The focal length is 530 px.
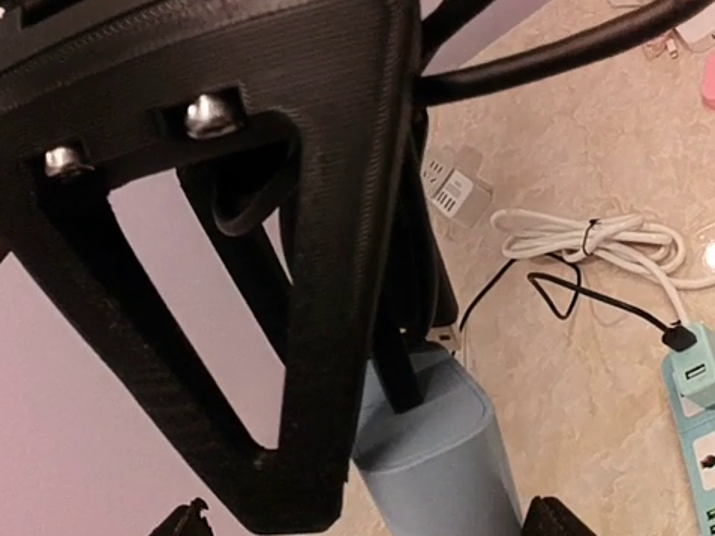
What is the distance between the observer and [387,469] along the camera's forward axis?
8.8 cm

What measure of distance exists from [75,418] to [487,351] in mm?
495

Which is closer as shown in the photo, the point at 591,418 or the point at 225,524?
the point at 591,418

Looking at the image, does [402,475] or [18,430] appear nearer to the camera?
[402,475]

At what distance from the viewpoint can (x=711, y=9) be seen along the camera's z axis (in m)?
0.378

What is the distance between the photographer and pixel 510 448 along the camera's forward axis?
423 mm

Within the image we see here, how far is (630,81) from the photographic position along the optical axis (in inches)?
18.26

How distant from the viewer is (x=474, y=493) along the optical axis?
0.294 ft

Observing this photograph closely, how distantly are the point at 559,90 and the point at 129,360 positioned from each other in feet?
1.946

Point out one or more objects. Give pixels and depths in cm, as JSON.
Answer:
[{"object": "block", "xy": [456, 505], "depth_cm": 8.9}]

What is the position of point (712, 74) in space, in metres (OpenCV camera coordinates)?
(0.304, -0.166, 0.362)

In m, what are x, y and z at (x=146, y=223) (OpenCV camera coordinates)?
(-0.303, -0.063, 0.720)

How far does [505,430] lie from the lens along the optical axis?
0.436 meters

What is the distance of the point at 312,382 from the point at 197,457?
0.024m

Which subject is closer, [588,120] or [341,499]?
[341,499]

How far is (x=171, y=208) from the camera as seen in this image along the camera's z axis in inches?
29.59

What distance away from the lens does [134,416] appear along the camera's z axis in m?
0.626

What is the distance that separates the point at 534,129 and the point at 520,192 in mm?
83
